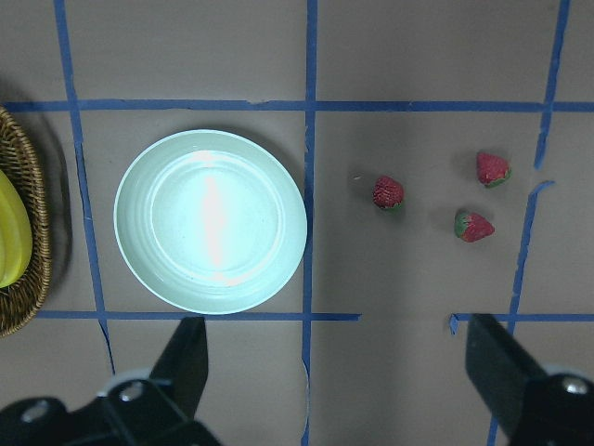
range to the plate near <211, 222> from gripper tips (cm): 32.5
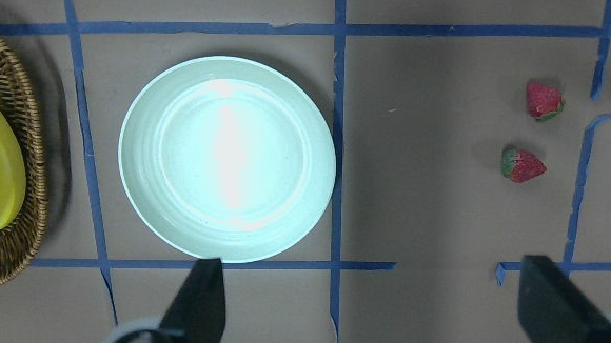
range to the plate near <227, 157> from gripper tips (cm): 32.8
